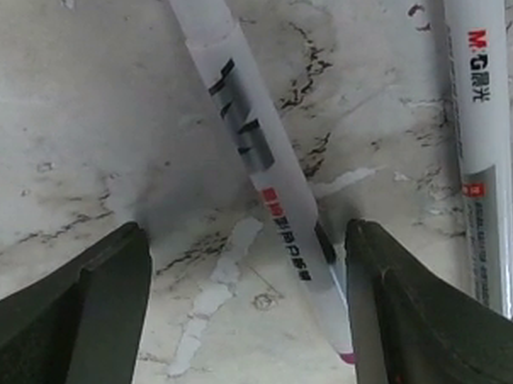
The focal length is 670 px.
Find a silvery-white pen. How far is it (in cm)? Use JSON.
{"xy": [216, 45], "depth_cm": 12.0}
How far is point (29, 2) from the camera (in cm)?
11.4
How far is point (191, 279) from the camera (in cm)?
16.1
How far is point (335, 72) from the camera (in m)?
0.13
